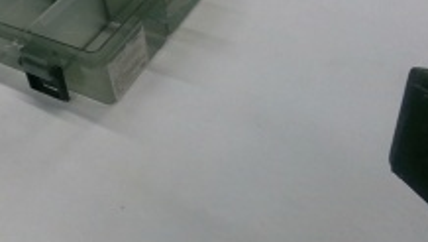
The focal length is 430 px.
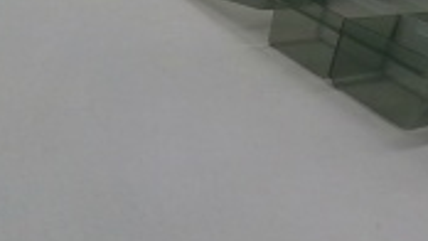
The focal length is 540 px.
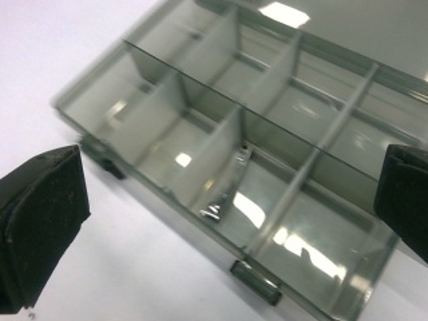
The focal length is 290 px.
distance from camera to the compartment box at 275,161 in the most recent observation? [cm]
The distance from the camera to the compartment box at 275,161 in the most recent observation is 18.6 cm.

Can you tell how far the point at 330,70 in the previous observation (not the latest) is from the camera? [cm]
The distance between the camera and the point at 330,70 in the previous observation (not the latest) comes out to 33.3 cm.

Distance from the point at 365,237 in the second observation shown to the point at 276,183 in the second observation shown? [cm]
As the crow flies, the point at 276,183 in the second observation shown to the point at 365,237 in the second observation shown is 4.4 cm.

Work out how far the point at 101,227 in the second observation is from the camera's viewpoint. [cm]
Seen from the camera, the point at 101,227 in the second observation lies at a depth of 19.6 cm.

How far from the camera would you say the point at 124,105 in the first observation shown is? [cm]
The camera is separated from the point at 124,105 in the first observation shown by 23.0 cm.

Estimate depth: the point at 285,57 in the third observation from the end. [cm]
The depth of the point at 285,57 in the third observation from the end is 25.3 cm.

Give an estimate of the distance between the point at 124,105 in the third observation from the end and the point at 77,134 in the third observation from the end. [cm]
The vector from the point at 124,105 in the third observation from the end to the point at 77,134 in the third observation from the end has a length of 3.0 cm.

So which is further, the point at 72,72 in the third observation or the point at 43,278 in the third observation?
Ranking the point at 72,72 in the third observation and the point at 43,278 in the third observation by depth, the farther comes out as the point at 72,72 in the third observation.

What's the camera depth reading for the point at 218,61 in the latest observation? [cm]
The distance from the camera to the point at 218,61 in the latest observation is 20.9 cm.

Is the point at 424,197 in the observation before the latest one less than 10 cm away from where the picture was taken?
No

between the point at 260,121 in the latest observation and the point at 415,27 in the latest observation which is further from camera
Measured from the camera, the farther of the point at 260,121 in the latest observation and the point at 415,27 in the latest observation is the point at 415,27 in the latest observation.

